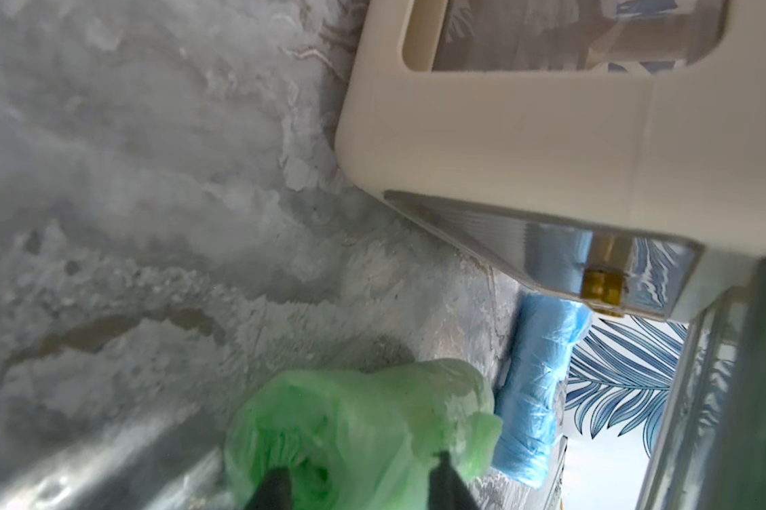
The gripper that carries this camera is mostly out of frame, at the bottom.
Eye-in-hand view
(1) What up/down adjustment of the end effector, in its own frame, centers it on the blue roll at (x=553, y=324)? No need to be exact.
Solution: Down 9 cm
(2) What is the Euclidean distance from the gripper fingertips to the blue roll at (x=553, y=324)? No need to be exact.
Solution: Around 24 cm
